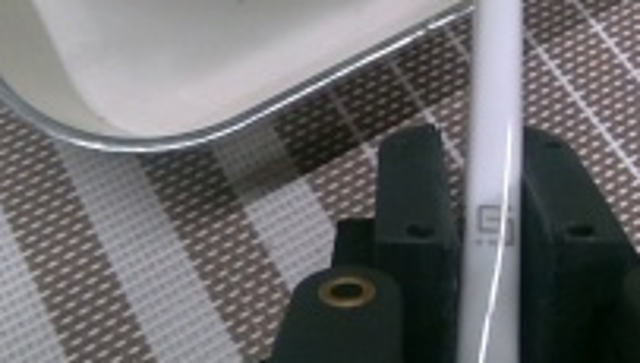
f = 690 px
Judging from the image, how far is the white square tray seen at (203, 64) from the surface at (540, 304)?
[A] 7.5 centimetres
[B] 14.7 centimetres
A
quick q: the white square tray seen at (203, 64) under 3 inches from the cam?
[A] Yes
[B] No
B
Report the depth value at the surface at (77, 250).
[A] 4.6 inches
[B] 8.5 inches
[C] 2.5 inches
A
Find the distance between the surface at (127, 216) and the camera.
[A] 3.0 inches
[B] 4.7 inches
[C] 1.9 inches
B
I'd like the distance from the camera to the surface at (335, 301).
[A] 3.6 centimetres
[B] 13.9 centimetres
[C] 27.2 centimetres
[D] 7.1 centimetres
D
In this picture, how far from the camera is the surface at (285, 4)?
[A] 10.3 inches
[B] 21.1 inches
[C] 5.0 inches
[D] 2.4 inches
C
